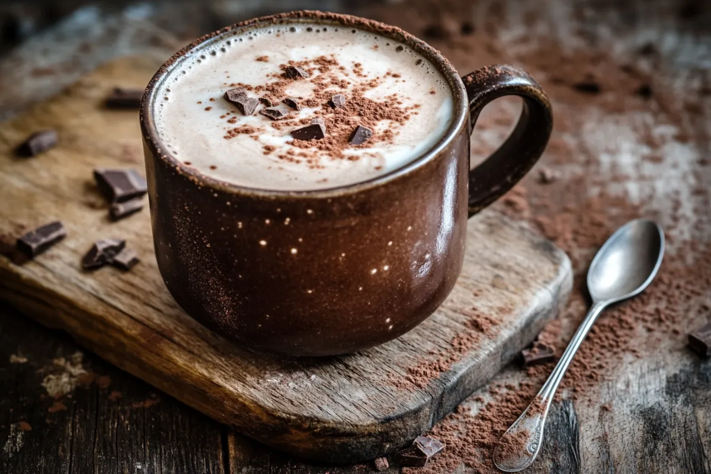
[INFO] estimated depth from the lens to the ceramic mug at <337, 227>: 306 mm
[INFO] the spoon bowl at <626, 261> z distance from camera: 394 mm
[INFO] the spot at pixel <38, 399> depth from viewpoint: 360 mm
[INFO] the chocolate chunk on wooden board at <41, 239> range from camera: 379 mm
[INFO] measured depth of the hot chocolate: 331 mm
